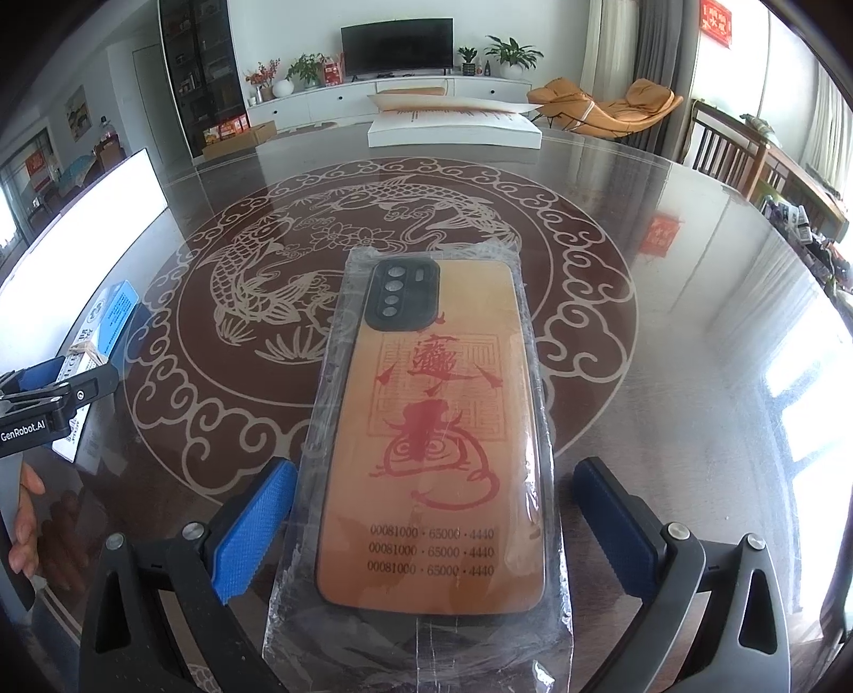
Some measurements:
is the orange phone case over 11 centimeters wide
No

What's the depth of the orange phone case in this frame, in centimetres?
About 8.1 centimeters

